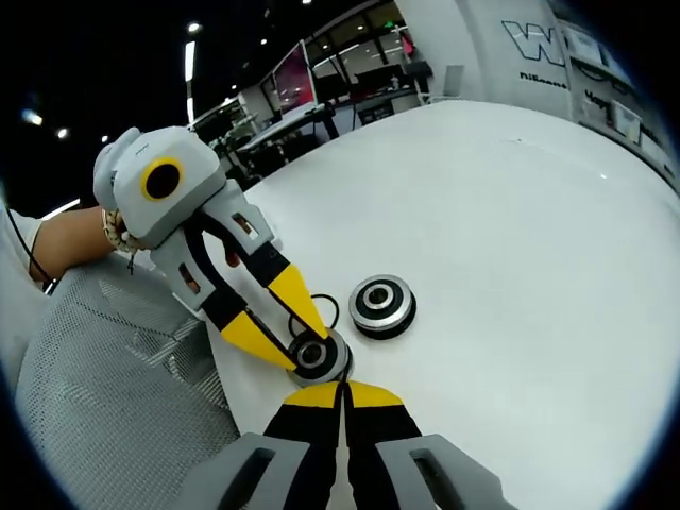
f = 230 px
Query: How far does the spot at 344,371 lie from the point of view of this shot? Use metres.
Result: 0.126
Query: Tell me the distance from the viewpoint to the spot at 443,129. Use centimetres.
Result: 41.4
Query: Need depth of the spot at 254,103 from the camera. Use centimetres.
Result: 350.5
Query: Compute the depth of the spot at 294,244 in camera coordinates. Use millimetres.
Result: 254
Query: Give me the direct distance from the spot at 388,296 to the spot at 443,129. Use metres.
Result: 0.493
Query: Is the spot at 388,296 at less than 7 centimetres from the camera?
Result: Nope
